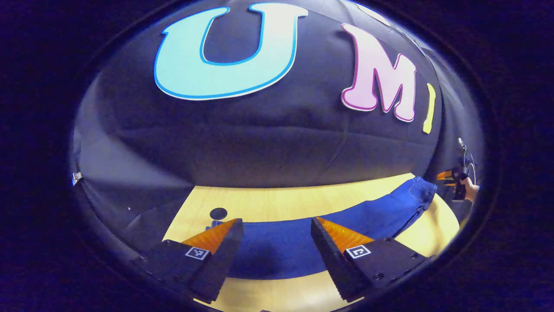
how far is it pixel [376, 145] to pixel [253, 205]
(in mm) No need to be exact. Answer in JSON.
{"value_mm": 447}

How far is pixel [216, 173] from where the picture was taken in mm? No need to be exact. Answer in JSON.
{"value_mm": 385}

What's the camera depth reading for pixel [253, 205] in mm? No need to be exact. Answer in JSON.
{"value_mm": 392}

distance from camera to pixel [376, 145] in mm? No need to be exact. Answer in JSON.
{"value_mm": 366}

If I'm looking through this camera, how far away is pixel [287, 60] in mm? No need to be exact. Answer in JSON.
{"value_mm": 193}

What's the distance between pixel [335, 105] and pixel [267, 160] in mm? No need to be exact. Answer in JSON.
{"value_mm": 225}

